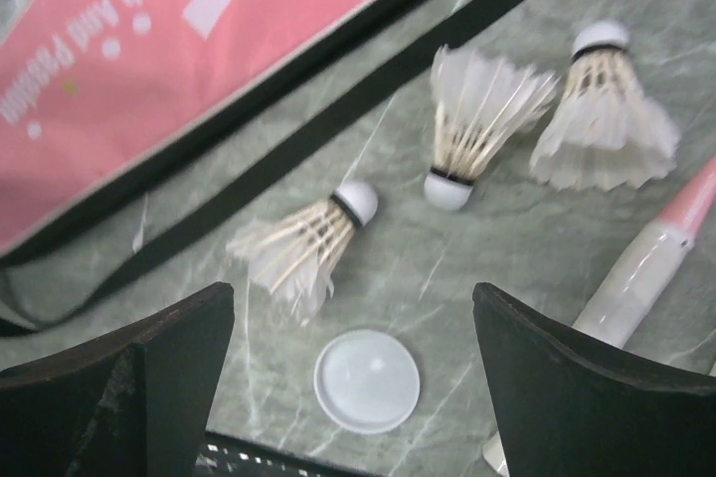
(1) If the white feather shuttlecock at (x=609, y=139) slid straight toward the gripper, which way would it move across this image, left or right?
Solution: left
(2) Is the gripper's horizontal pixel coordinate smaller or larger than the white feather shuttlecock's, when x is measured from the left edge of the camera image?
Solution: smaller
